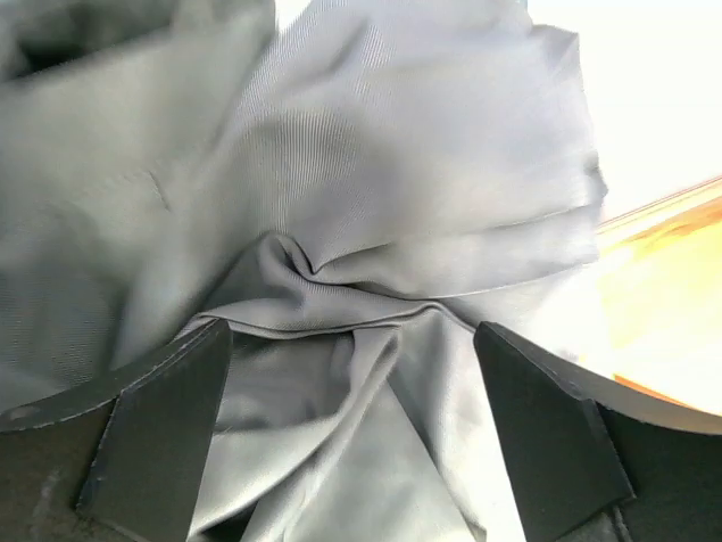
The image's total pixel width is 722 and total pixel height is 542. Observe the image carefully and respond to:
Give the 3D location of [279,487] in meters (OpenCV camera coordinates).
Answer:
(-0.030, 0.080, 0.162)

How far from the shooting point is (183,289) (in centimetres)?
17.4

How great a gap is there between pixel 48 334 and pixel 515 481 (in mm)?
160

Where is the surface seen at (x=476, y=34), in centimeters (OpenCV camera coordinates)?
(4.7, -9.6, 18.0)

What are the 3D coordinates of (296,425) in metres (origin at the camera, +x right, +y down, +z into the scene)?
(-0.023, 0.056, 0.159)

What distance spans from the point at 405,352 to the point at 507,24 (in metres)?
0.149

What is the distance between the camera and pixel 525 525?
0.360 ft

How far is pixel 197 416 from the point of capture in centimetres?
11.9

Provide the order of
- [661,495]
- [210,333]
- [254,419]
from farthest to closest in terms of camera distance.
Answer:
[254,419] > [210,333] > [661,495]

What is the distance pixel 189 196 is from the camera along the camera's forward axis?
166 mm

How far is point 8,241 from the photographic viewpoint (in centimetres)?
14.9

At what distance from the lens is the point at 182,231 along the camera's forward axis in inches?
6.64

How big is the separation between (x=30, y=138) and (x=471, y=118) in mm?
156

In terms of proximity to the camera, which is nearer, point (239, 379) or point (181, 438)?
point (181, 438)

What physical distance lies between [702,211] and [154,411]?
389mm

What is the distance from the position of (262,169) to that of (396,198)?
0.051m

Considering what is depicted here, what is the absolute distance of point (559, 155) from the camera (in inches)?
7.23

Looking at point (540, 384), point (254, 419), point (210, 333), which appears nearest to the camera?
point (540, 384)

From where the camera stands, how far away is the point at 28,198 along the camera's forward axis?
151 millimetres

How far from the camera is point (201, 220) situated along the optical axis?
0.550 feet

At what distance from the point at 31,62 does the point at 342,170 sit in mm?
118

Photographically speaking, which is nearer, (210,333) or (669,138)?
(210,333)

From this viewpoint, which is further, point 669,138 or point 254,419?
point 669,138
